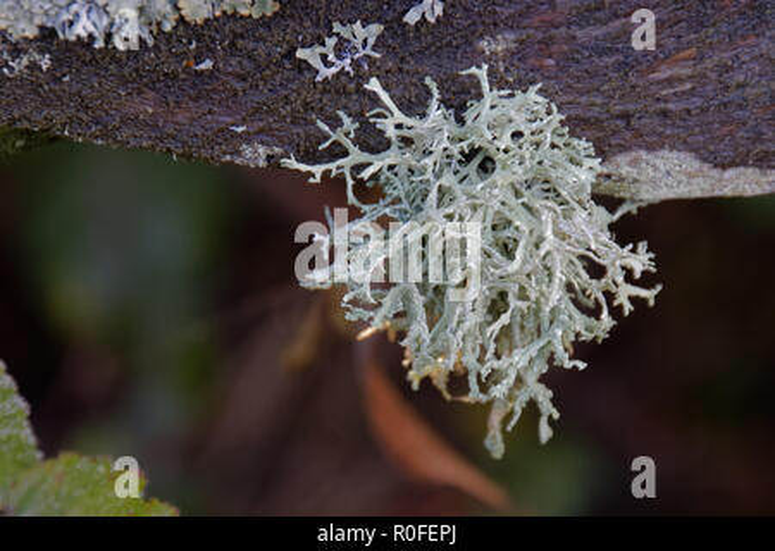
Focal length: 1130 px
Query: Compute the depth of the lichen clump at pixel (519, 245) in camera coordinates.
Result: 13.8cm.
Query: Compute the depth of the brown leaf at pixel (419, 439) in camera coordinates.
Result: 22.0cm.
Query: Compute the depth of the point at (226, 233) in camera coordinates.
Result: 22.5cm.
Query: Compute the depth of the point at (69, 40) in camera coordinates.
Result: 13.2cm.
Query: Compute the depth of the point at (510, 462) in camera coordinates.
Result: 22.9cm.
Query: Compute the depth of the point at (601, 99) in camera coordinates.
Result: 13.9cm.
